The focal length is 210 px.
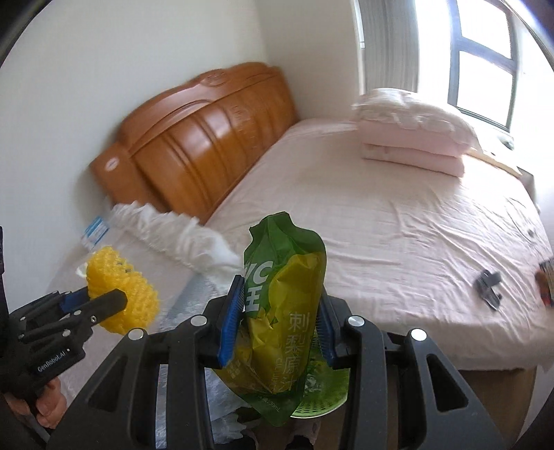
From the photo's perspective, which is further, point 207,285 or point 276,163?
point 276,163

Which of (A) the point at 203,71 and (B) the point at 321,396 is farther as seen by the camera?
(A) the point at 203,71

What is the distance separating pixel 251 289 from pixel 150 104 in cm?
88.1

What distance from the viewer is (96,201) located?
0.58 meters

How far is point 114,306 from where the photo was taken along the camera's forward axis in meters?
0.12

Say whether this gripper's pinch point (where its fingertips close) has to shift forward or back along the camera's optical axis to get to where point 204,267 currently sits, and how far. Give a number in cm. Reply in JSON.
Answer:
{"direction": "forward", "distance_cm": 23.6}

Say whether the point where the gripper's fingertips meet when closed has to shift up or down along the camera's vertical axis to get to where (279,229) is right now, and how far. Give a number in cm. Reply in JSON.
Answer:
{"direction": "up", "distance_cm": 3.6}

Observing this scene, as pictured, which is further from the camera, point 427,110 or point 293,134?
point 293,134

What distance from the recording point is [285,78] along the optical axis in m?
1.40

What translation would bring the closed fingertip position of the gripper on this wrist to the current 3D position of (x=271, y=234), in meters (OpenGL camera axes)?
(-0.004, 0.033, 0.020)

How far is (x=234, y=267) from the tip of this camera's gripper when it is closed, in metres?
0.29

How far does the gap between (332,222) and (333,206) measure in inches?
3.55

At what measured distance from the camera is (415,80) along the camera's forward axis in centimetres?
124.5

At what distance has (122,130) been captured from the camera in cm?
55.9

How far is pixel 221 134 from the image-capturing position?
3.022 feet

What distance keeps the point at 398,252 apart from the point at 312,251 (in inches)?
26.77

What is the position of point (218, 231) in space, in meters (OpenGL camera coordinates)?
(-0.239, -0.013, -0.858)

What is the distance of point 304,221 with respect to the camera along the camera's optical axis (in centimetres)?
82.1

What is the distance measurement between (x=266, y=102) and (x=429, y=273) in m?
1.28

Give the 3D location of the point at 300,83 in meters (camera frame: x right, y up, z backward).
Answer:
(0.189, 1.134, -1.401)

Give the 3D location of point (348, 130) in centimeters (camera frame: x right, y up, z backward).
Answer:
(50.6, 68.8, -133.6)

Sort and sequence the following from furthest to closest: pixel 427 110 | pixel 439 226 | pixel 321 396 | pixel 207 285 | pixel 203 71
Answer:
pixel 203 71 > pixel 427 110 > pixel 439 226 > pixel 321 396 > pixel 207 285

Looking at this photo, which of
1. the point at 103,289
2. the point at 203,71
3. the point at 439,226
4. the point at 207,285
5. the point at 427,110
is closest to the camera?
the point at 103,289

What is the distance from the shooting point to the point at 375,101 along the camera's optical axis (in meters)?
0.86

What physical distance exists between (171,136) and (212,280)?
2.133 feet

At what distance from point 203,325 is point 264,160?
120.6 cm

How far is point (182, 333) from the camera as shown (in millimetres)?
69
